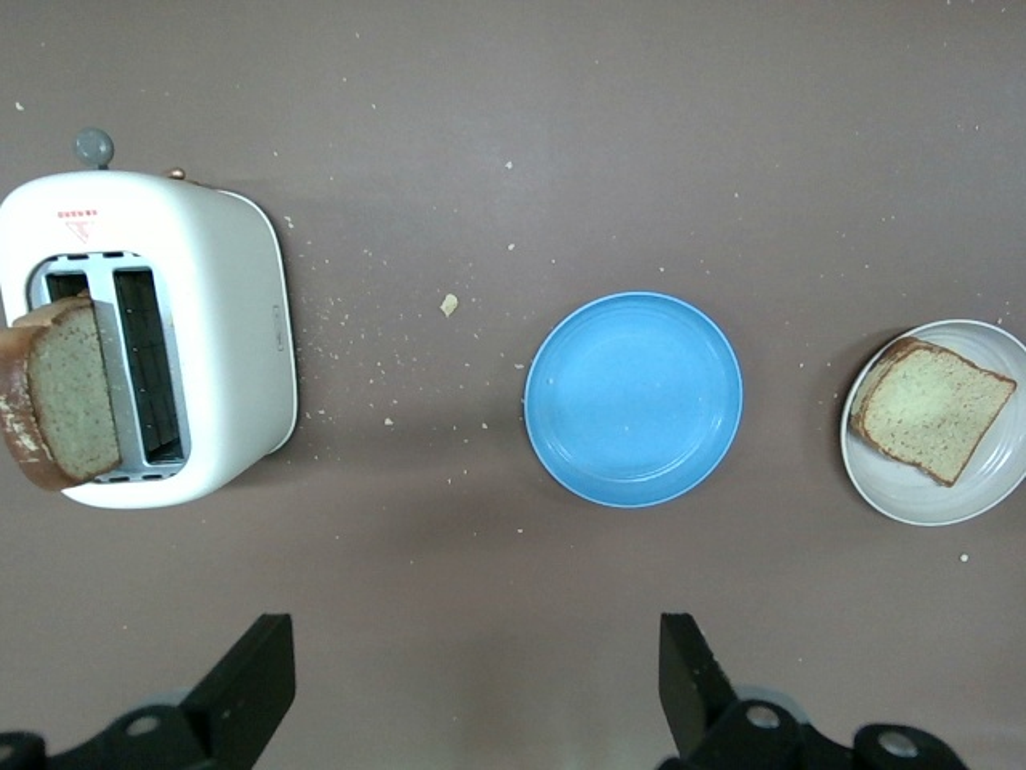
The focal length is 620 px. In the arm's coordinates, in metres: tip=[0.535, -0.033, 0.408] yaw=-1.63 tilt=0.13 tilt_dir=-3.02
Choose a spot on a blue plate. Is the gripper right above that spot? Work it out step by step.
Blue plate: at (632, 397)
Going straight down, the gripper lands at: (496, 363)
Gap right in the picture ≈ 0.126 m
Gap up in the picture ≈ -0.035 m
Picture right, in the arm's axes = (cos(yaw), sin(yaw)) = (cos(-1.63), sin(-1.63)) = (-0.059, -0.998)
Picture up, in the arm's axes = (-sin(yaw), cos(yaw)) = (0.998, -0.059)
Move = gap right × picture right + gap up × picture up = 0.126 × (-0.059, -0.998) + (-0.035) × (0.998, -0.059) = (-0.042, -0.124) m
New position = tip + move = (0.535, -0.033) + (-0.042, -0.124) = (0.493, -0.157) m
Distance to move = √((-0.042)² + (-0.124)²) = 0.131 m
Lined up (within 0.02 m)? 0.131 ≥ 0.02, so no
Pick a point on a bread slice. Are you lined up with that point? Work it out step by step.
Bread slice: at (55, 392)
Going straight down, the gripper lands at: (496, 363)
Gap right in the picture ≈ -0.250 m
Gap up in the picture ≈ 0.026 m (measured parallel to the ground, though from here the point appears below the landing spot)
Picture right, in the arm's axes = (cos(yaw), sin(yaw)) = (cos(-1.63), sin(-1.63)) = (-0.059, -0.998)
Picture up, in the arm's axes = (-sin(yaw), cos(yaw)) = (0.998, -0.059)
Move = gap right × picture right + gap up × picture up = -0.250 × (-0.059, -0.998) + 0.026 × (0.998, -0.059) = (0.041, 0.248) m
New position = tip + move = (0.535, -0.033) + (0.041, 0.248) = (0.576, 0.215) m
Distance to move = √(0.041² + 0.248²) = 0.251 m
Lined up (within 0.02 m)? 0.251 ≥ 0.02, so no
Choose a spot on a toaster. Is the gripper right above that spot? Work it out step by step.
Toaster: at (177, 257)
Going straight down, the gripper lands at: (496, 363)
Gap right in the picture ≈ -0.199 m
Gap up in the picture ≈ 0.100 m
Picture right, in the arm's axes = (cos(yaw), sin(yaw)) = (cos(-1.63), sin(-1.63)) = (-0.059, -0.998)
Picture up, in the arm's axes = (-sin(yaw), cos(yaw)) = (0.998, -0.059)
Move = gap right × picture right + gap up × picture up = -0.199 × (-0.059, -0.998) + 0.100 × (0.998, -0.059) = (0.112, 0.193) m
New position = tip + move = (0.535, -0.033) + (0.112, 0.193) = (0.647, 0.160) m
Distance to move = √(0.112² + 0.193²) = 0.223 m
Lined up (within 0.02 m)? 0.223 ≥ 0.02, so no
